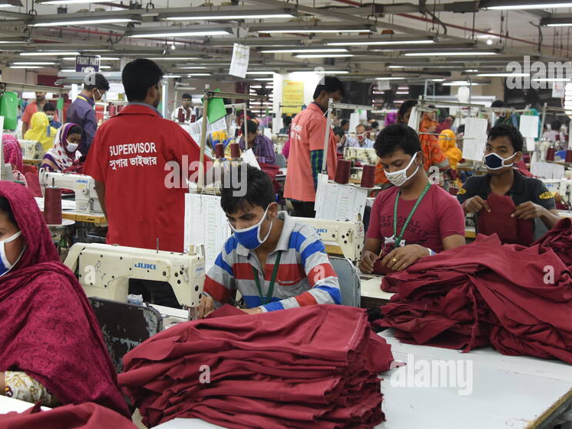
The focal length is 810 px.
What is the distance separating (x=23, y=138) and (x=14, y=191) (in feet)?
36.1

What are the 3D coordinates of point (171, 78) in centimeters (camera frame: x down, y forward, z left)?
(-105, 619, 88)

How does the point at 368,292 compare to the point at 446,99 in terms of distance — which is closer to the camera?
the point at 368,292

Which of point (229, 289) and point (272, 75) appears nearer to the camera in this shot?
point (229, 289)

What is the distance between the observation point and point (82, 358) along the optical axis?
6.86 ft

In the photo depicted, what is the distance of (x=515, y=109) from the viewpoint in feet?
31.0

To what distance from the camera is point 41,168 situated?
265 inches

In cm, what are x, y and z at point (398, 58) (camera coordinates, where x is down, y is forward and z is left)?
(-365, 1925, -262)

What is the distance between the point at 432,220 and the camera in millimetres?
3698

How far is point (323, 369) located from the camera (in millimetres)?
1841

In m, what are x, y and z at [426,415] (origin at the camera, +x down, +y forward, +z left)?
(0.51, 2.10, -0.35)

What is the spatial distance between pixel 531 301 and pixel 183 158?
1.66 m

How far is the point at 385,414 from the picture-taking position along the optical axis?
2076 mm

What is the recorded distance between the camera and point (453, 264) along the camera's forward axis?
279cm

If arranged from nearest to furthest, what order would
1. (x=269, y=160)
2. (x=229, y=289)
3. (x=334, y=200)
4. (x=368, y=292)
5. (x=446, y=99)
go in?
(x=229, y=289) → (x=368, y=292) → (x=334, y=200) → (x=446, y=99) → (x=269, y=160)

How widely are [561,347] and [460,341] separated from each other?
313 mm

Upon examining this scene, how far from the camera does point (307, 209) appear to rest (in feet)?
23.4

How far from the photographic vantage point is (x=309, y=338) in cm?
192

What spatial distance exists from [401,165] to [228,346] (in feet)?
6.42

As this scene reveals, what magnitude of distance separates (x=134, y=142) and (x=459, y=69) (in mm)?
18536

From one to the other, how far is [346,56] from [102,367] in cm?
1679

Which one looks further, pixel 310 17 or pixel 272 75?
pixel 272 75

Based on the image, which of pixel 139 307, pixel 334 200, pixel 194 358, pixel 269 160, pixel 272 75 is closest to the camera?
pixel 194 358
